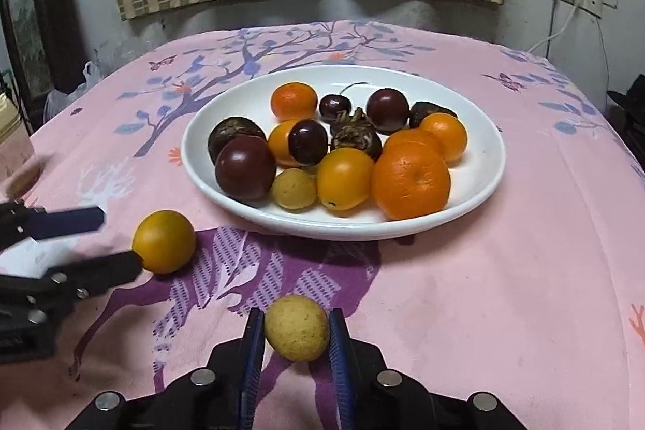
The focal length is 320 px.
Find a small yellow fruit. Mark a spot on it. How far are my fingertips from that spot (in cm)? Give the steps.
Where the fingertips would meet: pixel (299, 325), depth ≈ 12.9 cm
Small yellow fruit: pixel (296, 325), depth ≈ 11.2 cm
Ahead = object depth - fingertip depth = 11.2 - 12.9 = -1.7 cm
Right of the fingertips ≈ -0.1 cm
Down from the fingertips ≈ -0.5 cm
Straight-line distance = √(ahead² + right² + down²) = √((-1.7)² + (-0.1)² + (-0.5)²) = 1.8 cm
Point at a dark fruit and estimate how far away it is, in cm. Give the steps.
Pixel: (244, 168)
Edge pixels: (217, 158), (274, 177)
Apparent span = √((274 - 217)² + (177 - 158)²) = 60 px
True span ≈ 3.7 cm
Depth = focal length × true span / apparent span = 320 × 3.7 / 60 = 19.7 cm
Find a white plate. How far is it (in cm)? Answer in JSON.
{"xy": [351, 227], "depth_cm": 15.1}
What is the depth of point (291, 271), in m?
0.179
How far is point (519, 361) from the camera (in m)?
0.122
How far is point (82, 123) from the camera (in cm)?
38.2
